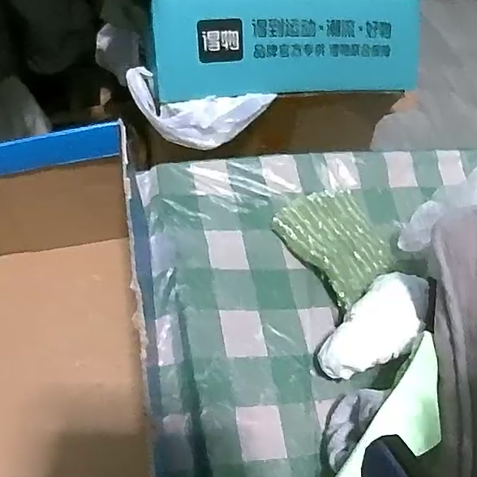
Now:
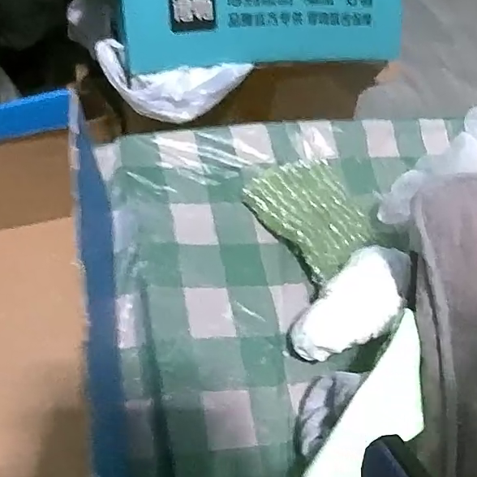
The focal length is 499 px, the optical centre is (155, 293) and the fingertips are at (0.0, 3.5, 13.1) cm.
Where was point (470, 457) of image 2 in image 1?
out of view
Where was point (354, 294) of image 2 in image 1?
[376, 317]
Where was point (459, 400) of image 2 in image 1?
[473, 414]
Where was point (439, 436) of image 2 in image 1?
[455, 448]
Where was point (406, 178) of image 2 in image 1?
[425, 209]
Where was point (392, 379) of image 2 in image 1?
[412, 396]
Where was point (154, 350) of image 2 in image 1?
[192, 368]
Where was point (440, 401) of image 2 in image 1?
[456, 416]
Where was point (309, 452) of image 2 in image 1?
[336, 463]
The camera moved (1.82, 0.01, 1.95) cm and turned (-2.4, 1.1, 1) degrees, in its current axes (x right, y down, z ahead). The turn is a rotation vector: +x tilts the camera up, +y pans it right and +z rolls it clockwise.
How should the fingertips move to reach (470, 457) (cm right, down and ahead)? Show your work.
Match in image 1: out of view, so can't triangulate
Depth by eye ~ 20.0 cm
Right of the camera ~ 15.5 cm
Down from the camera ~ 8.0 cm
Offset = (right, down, depth) - fingertips = (15.5, 8.0, 20.0) - (0.0, 3.5, 13.1) = (15.5, 4.5, 6.9) cm
Between the fingers? no
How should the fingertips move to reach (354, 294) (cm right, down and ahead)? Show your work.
Match in image 1: (376, 317)
Lens distortion: too large to triangulate
Depth by eye ~ 27.9 cm
Right of the camera ~ 11.8 cm
Down from the camera ~ 0.1 cm
Offset = (right, down, depth) - fingertips = (11.8, 0.1, 27.9) - (0.0, 3.5, 13.1) = (11.8, -3.4, 14.8) cm
Between the fingers? no
